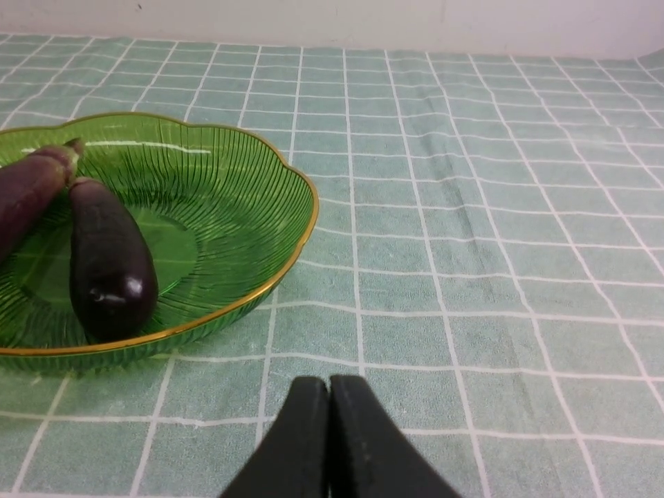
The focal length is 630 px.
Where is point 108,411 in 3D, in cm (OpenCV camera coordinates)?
(-10.1, 7.3, 27.9)

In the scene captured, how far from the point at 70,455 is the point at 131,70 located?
1.562 feet

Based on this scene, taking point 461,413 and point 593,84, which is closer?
point 461,413

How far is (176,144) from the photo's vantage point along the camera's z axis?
1.485 ft

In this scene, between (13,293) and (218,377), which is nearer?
(218,377)

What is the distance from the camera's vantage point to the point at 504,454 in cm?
27.4

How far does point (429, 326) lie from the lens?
0.339 metres

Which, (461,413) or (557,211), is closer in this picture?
(461,413)

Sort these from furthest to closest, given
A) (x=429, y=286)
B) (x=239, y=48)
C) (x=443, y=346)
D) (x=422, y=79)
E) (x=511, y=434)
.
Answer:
(x=239, y=48) → (x=422, y=79) → (x=429, y=286) → (x=443, y=346) → (x=511, y=434)

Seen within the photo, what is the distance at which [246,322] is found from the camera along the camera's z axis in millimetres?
332

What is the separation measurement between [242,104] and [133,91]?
0.106 metres

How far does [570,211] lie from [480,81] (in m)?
0.256

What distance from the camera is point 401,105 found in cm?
59.4

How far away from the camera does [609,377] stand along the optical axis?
0.316m

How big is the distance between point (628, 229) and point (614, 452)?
0.648 ft

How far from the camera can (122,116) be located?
454 mm

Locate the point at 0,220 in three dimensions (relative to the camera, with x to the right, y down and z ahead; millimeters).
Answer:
(-185, -16, 345)

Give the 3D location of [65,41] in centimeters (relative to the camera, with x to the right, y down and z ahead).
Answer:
(-29.9, -23.3, 70.1)

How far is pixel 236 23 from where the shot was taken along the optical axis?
2.363 feet

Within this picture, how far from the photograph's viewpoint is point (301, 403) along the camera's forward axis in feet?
0.331

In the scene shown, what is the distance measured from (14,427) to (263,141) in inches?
9.39

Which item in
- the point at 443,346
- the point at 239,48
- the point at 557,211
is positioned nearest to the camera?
the point at 443,346

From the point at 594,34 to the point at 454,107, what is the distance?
0.809 ft
